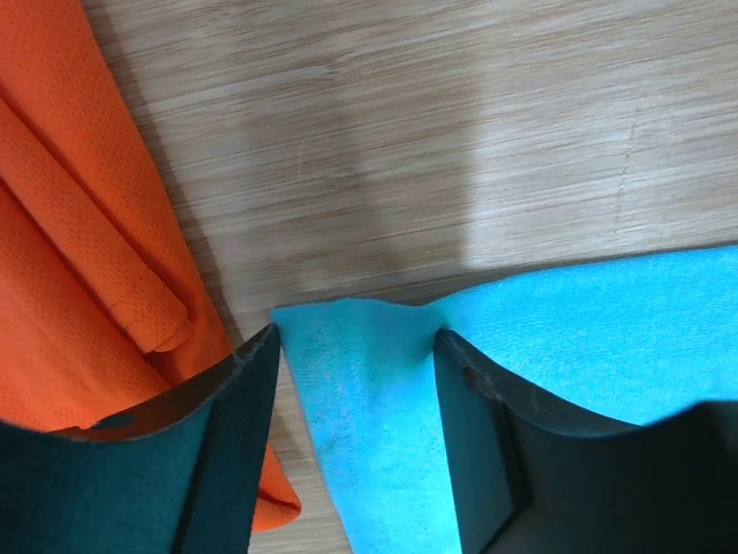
**Question:** Give me the range from the camera to the folded orange t-shirt near (81,231). In centimetres, please. Tell me briefly.
**Answer:** About 11.8 centimeters from the camera.

**Question:** Give me the range from the camera to the point at (24,84). In centimetres, please. Tell me briefly.
**Answer:** About 10.6 centimeters from the camera.

**Question:** Give me the range from the camera to the point at (461,313). In centimetres, please. Tell me briefly.
**Answer:** About 14.9 centimeters from the camera.

